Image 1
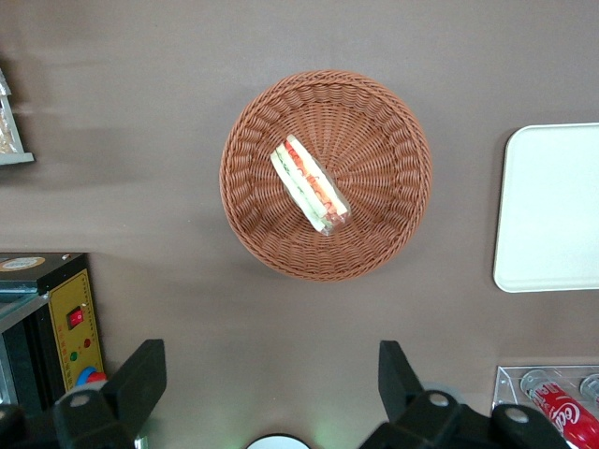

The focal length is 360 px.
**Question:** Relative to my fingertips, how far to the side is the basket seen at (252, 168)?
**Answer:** 5.8cm to the left to line up with the basket seen at (252, 168).

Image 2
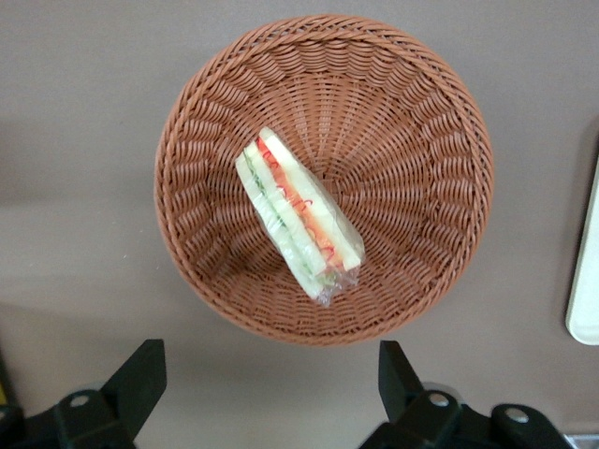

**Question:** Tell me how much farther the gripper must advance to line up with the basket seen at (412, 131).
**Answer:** Looks like 19.1cm.

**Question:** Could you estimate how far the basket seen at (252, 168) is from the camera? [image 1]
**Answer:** Approximately 53.8cm.

